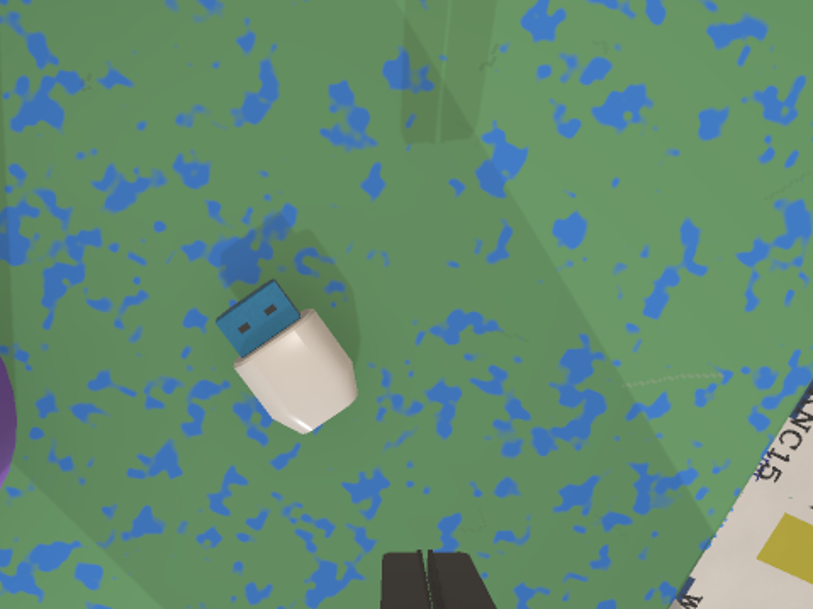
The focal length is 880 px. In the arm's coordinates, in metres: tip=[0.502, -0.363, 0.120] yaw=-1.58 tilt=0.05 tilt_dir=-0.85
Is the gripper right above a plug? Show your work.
Plug: pixel (289, 358)
Going straight down, the gripper lands at: (397, 469)
Offset right in the image ~ -0.022 m
Offset up in the image ~ 0.027 m
Image right, in the arm's axes = (cos(yaw), sin(yaw)) = (cos(-1.58), sin(-1.58)) = (-0.009, -1.000)
Image up, in the arm's axes = (-sin(yaw), cos(yaw)) = (1.000, -0.009)
Move = offset right * image right + offset up * image up = -0.022 * (-0.009, -1.000) + 0.027 * (1.000, -0.009) = (0.027, 0.022) m
Goal = tip + move = (0.502, -0.363) + (0.027, 0.022) = (0.529, -0.341) m
Distance to move = sqrt(0.027**2 + 0.022**2) = 0.035 m
Lined up (within 0.02 m)? 0.035 >= 0.02, so no
